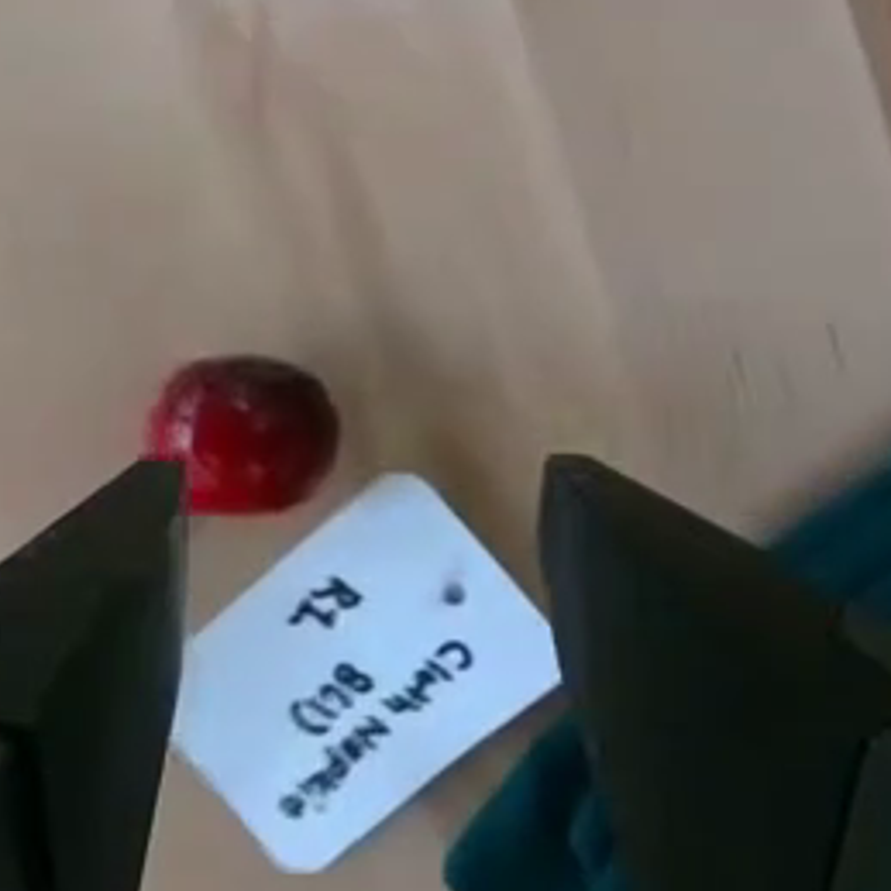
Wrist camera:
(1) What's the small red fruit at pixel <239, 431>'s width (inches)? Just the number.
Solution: 0.9
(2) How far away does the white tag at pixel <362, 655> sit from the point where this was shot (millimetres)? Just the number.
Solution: 151
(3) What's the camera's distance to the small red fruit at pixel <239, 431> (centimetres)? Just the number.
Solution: 13.3
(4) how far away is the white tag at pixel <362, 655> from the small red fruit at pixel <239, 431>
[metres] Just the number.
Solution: 0.040
